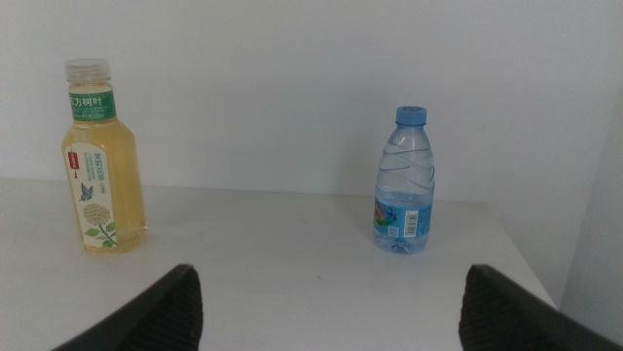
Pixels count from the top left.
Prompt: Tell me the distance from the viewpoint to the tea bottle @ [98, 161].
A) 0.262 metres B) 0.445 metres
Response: B)

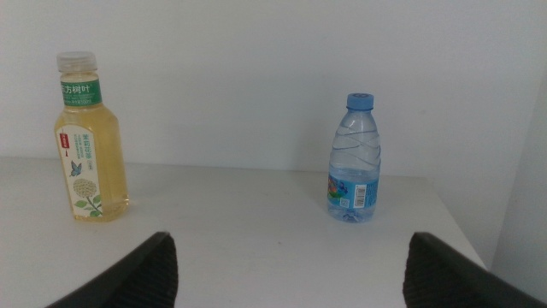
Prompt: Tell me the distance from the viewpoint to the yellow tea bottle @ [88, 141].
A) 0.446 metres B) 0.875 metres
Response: A)

